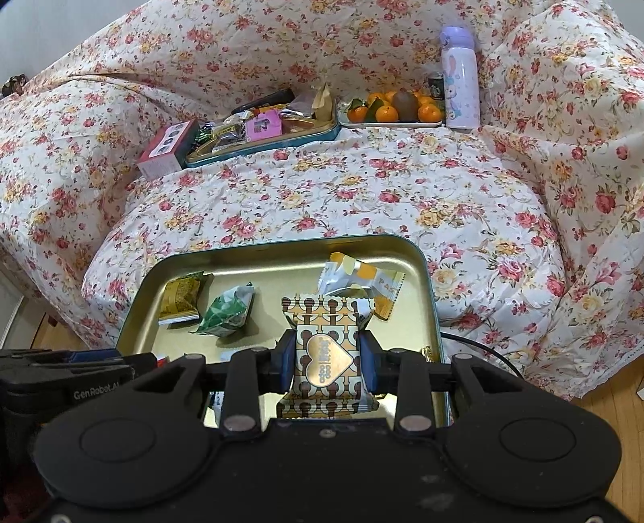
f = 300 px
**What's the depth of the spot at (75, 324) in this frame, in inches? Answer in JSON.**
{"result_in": 16.9}

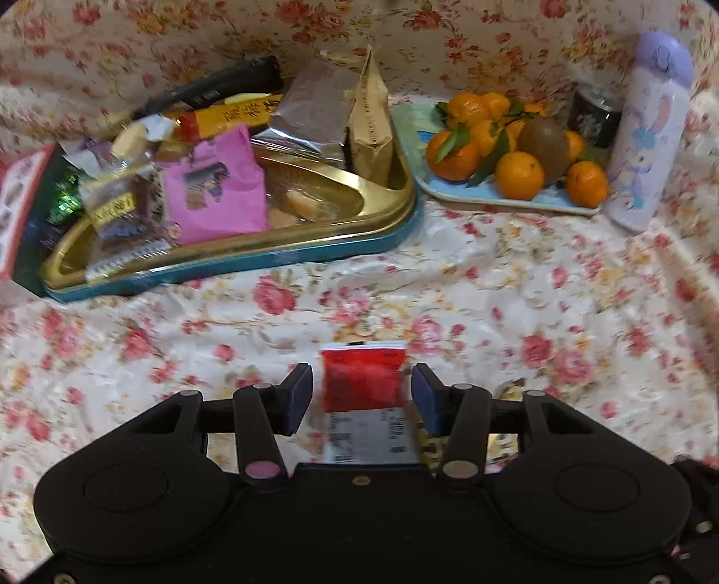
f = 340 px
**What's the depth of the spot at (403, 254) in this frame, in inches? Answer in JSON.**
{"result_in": 8.3}

